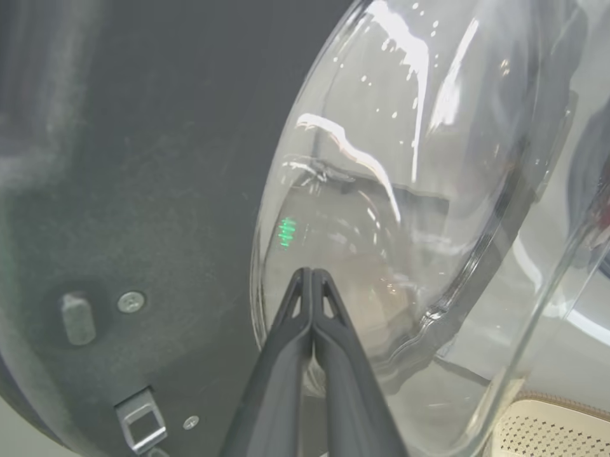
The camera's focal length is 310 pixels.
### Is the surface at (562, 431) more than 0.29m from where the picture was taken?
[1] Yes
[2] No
[1] Yes

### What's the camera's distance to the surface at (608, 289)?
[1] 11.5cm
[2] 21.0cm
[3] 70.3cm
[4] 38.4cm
[4] 38.4cm

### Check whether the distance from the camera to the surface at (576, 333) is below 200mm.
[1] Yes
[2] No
[2] No

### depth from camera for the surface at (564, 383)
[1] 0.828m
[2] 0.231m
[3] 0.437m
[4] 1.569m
[3] 0.437m

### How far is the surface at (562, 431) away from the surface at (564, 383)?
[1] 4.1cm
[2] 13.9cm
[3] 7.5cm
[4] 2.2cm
[3] 7.5cm

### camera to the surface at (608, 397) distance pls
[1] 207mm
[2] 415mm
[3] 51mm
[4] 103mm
[2] 415mm

